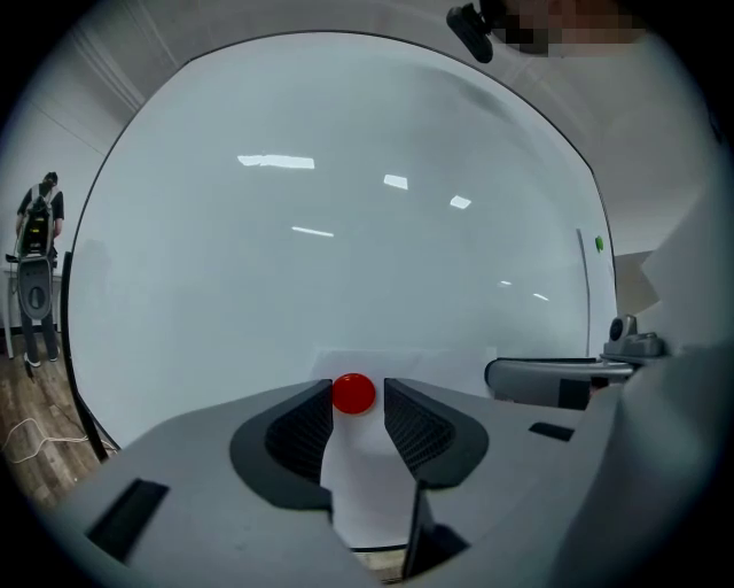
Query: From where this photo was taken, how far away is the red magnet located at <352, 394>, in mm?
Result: roughly 114 millimeters
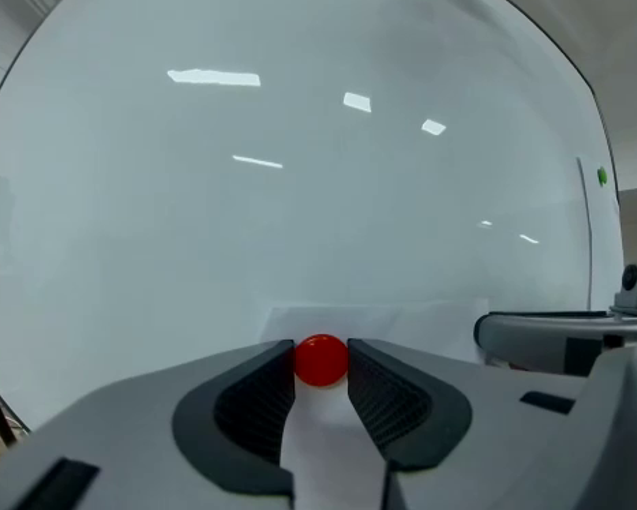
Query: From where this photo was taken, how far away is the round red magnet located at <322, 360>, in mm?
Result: roughly 115 millimeters
